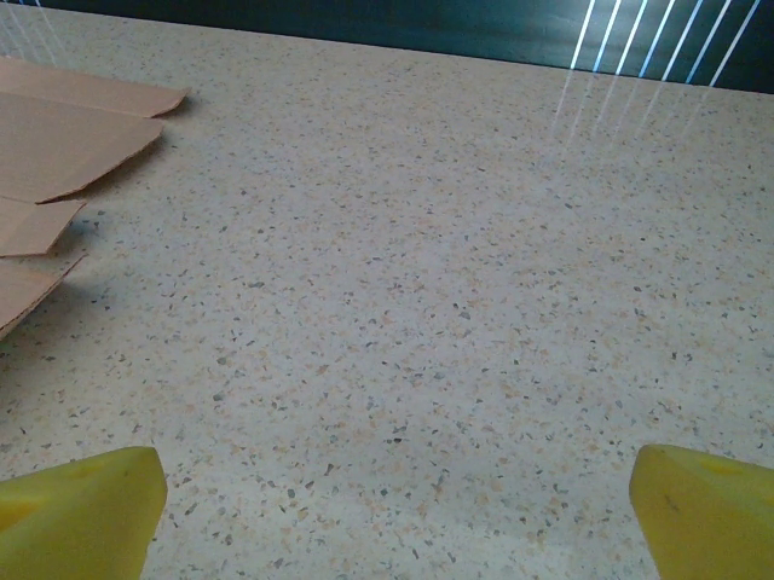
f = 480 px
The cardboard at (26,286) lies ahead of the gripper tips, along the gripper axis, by 13 centimeters.
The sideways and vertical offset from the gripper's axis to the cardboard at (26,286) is 17 centimeters to the left and 2 centimeters down.
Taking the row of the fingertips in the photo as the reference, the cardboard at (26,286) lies above it.
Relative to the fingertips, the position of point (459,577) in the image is lower.
